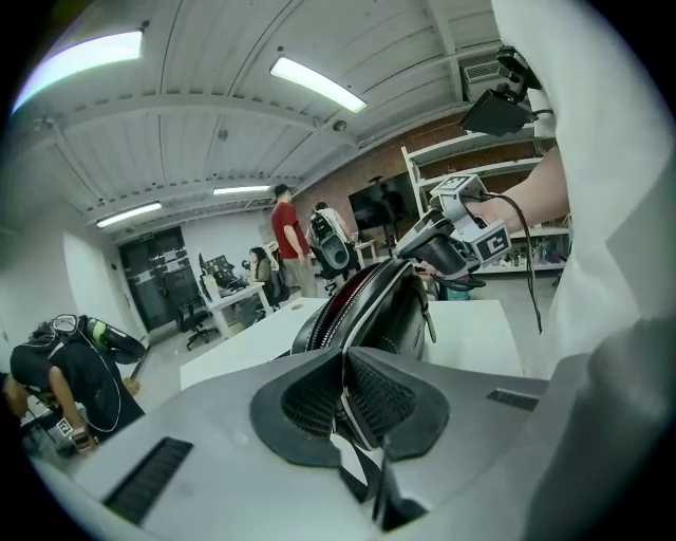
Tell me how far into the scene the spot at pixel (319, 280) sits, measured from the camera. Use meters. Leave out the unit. 4.052
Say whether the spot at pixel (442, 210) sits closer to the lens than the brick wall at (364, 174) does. Yes
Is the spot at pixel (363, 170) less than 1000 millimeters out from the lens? No
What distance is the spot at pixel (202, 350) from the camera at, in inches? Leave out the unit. 71.5
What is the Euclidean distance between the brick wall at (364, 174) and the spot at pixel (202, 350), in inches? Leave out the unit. 164.0
